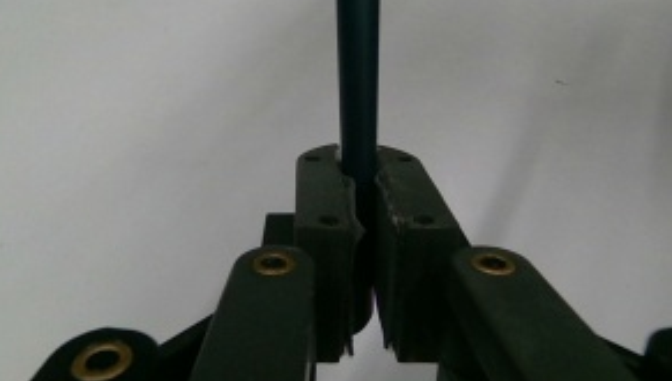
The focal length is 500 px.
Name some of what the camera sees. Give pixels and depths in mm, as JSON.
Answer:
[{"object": "dark pen", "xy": [356, 40], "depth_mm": 84}]

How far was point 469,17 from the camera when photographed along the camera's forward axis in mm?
231

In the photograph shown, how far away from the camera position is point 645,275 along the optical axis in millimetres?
151

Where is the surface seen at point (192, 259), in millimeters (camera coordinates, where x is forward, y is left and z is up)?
(144, 42, -20)

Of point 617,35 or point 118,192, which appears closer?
point 118,192

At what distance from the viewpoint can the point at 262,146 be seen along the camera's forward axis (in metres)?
0.173

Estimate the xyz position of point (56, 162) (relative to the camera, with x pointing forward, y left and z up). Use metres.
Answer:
(0.163, 0.093, 0.009)

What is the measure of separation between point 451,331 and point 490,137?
117 mm

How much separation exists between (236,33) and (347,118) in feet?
0.461

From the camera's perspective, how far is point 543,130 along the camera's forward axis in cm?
18.7

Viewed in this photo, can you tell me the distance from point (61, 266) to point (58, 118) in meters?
0.063

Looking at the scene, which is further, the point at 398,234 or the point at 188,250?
the point at 188,250

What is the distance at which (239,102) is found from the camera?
186 mm

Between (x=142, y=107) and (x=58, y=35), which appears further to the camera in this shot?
(x=58, y=35)

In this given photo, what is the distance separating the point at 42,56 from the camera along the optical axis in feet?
0.643

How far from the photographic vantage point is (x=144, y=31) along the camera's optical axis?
0.210m

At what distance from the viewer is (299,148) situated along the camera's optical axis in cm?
17.4
